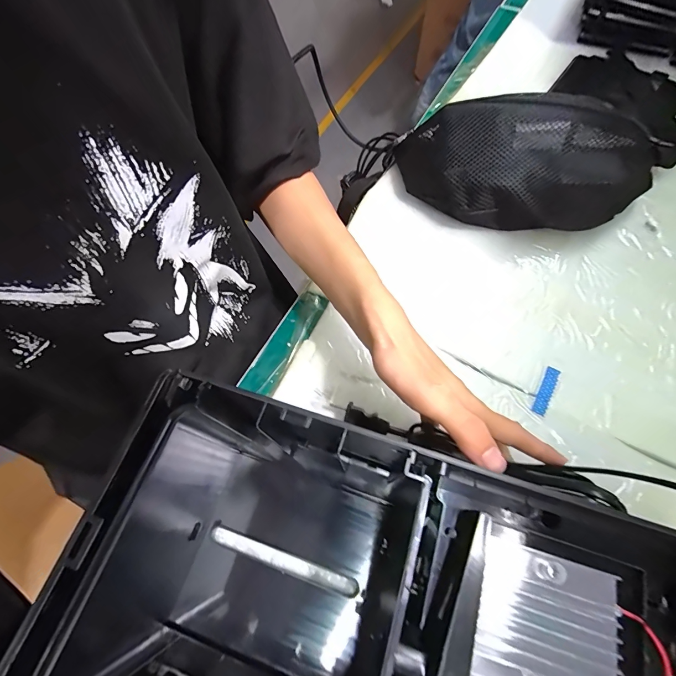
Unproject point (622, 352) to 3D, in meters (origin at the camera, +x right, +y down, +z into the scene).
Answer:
(0.275, 0.014, 0.346)

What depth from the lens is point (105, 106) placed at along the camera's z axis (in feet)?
0.581

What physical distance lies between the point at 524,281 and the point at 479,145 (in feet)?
0.502

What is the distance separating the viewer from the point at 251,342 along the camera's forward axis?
0.390 metres

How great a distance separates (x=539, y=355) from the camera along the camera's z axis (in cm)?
34.4

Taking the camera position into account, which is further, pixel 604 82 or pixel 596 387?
pixel 604 82

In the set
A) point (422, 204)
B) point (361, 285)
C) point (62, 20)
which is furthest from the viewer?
point (422, 204)

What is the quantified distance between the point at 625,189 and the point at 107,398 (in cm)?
53.2

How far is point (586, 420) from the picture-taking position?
322 mm

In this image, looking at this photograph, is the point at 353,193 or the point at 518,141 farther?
the point at 353,193

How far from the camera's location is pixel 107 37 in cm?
16.1

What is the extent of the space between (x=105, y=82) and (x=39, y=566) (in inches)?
29.77

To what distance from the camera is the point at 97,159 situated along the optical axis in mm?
188

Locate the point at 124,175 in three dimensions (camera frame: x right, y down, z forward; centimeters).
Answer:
(-12.2, -9.3, 20.4)

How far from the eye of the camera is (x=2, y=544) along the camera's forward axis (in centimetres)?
59.2

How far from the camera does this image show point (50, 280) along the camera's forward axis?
0.192 meters

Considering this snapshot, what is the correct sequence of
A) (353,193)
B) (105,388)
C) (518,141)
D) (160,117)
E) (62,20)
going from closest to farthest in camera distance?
(62,20), (160,117), (105,388), (518,141), (353,193)

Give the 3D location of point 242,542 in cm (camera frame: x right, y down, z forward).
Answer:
(-7.9, 16.9, 29.5)

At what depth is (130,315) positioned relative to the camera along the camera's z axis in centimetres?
24.4

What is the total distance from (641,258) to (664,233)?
0.149ft

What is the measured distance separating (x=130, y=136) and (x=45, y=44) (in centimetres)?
4.8

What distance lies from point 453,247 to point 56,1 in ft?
1.228
